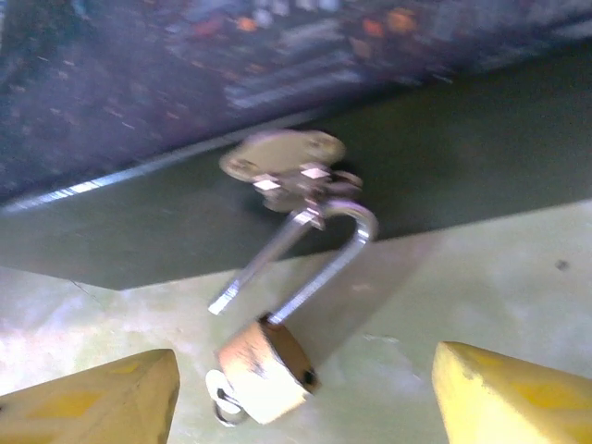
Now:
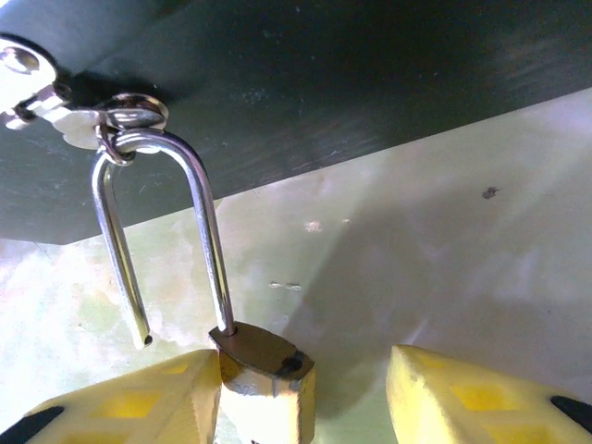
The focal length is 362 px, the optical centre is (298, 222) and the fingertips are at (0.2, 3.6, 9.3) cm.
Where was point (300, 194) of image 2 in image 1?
[394, 257]
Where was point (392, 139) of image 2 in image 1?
[480, 216]
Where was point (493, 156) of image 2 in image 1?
[563, 237]
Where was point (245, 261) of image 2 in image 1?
[338, 313]
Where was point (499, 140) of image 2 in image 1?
[566, 224]
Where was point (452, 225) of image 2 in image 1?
[535, 289]
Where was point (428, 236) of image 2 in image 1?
[515, 297]
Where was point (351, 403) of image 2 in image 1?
out of view
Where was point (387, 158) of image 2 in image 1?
[470, 231]
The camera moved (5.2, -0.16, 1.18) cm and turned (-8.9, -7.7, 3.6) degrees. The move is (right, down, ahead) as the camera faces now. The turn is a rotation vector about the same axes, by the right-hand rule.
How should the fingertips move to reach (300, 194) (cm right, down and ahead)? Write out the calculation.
Match in image 1: (394, 257)
Lens distortion: small
Without the rotation = (394, 257) rotated by (8.9, 7.7, -3.6) degrees = (449, 193)
Parallax in x = 449 - 300 = 149 px
Pixels from centre = 449 - 298 = 151 px
Depth = (focal length · move right - pixels from centre · move ahead) / parallax = (362 · 5.2 - 151 · 1.18) / 149 = (1882.4 - 178.18) / 149 = 1704.22 / 149 = 11.4 cm
Right of the camera = (x - centre x) · depth / focal length = (300 - 298) · 11.4 / 362 = 0.1 cm
Down from the camera = (y - centre y) · depth / focal length = (194 - 222) · 11.4 / 362 = -0.9 cm
From the fingertips = (right, down, depth) - fingertips = (0.1, -0.9, 11.4) - (0.2, 3.6, 9.3) = (-0.1, -4.5, 2.1) cm
Is that point where the fingertips would close? no
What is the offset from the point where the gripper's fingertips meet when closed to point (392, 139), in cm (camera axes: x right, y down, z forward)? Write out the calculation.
Match in image 1: (480, 216)
Lens distortion: small
Without the rotation = (480, 216) rotated by (8.9, 7.7, -3.6) degrees = (547, 142)
Parallax in x = 547 - 392 = 155 px
Pixels from centre = 547 - 298 = 249 px
Depth = (focal length · move right - pixels from centre · move ahead) / parallax = (362 · 5.2 - 249 · 1.18) / 155 = (1882.4 - 293.82) / 155 = 1588.58 / 155 = 10.2 cm
Right of the camera = (x - centre x) · depth / focal length = (392 - 298) · 10.2 / 362 = 2.6 cm
Down from the camera = (y - centre y) · depth / focal length = (139 - 222) · 10.2 / 362 = -2.3 cm
From the fingertips = (right, down, depth) - fingertips = (2.6, -2.3, 10.2) - (0.2, 3.6, 9.3) = (2.4, -5.9, 0.9) cm
Is that point where the fingertips would close? no
